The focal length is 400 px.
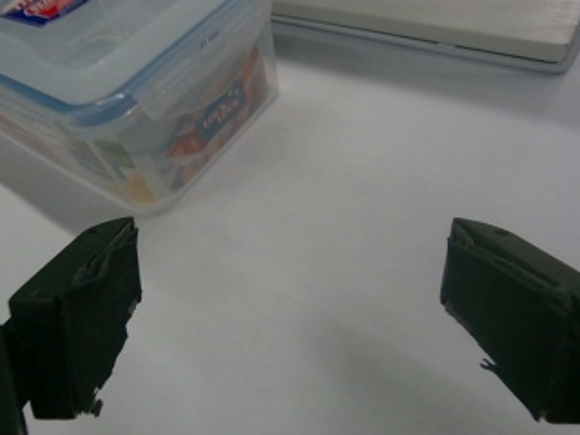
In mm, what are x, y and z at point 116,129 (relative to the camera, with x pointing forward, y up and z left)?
(143, 33, 65)

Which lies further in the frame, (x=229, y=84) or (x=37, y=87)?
(x=229, y=84)

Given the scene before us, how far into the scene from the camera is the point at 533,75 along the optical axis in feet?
0.700

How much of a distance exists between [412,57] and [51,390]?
0.238 m

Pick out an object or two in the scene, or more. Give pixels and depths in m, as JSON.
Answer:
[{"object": "box", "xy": [109, 89], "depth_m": 0.141}]

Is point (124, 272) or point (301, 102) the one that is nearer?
point (124, 272)

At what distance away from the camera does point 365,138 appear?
0.203 metres

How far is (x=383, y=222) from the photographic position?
174 millimetres

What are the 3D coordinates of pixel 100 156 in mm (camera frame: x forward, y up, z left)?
(158, 25, 79)

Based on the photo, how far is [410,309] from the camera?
5.95 inches

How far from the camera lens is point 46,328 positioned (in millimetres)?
61

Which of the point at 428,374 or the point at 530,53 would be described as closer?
the point at 428,374

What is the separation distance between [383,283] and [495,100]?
119 mm

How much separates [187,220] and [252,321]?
6.1 centimetres

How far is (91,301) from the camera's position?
68mm

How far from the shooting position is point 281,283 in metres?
0.162

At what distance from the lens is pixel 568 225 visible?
0.164 metres

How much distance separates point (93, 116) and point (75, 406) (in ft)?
0.352
